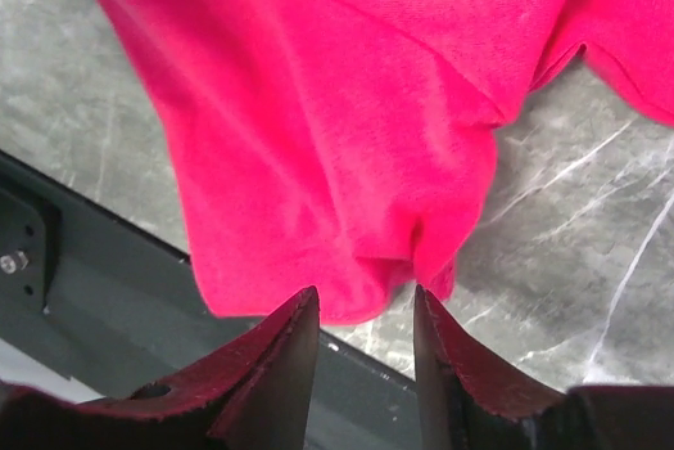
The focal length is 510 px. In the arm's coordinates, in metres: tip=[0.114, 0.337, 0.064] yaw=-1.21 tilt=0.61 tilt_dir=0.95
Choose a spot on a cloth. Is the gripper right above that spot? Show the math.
Cloth: pixel (330, 75)
Going straight down, the gripper lands at: (398, 264)
Offset right in the picture ≈ -0.023 m
Offset up in the picture ≈ 0.062 m
Picture right, in the arm's axes = (cos(yaw), sin(yaw)) = (cos(-1.21), sin(-1.21)) = (0.353, -0.936)
Picture up, in the arm's axes = (-sin(yaw), cos(yaw)) = (0.936, 0.353)
Move = offset right × picture right + offset up × picture up = -0.023 × (0.353, -0.936) + 0.062 × (0.936, 0.353) = (0.050, 0.043) m
New position = tip + move = (0.114, 0.337) + (0.050, 0.043) = (0.164, 0.380) m
Length of the move = √(0.050² + 0.043²) = 0.066 m
Lined up (within 0.02 m)? 0.066 ≥ 0.02, so no
